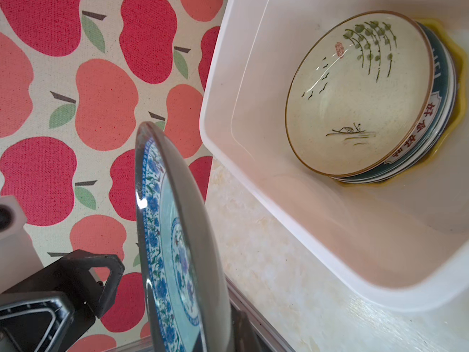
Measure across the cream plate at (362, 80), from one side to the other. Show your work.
Physical span ≈ 16.6 cm
Opposite edges: (307, 54), (410, 131)
Apparent span = √((410 − 307)² + (131 − 54)²) = 129 px
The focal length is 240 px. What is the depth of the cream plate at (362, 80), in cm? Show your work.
Depth = focal length × physical span / apparent span = 240 × 16.6 / 129 = 30.9 cm
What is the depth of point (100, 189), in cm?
59.2
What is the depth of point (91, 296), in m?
0.228
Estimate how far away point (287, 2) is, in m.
0.322
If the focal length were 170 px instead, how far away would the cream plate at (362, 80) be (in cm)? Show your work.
Depth = focal length × physical span / apparent span = 170 × 16.6 / 129 = 21.9 cm
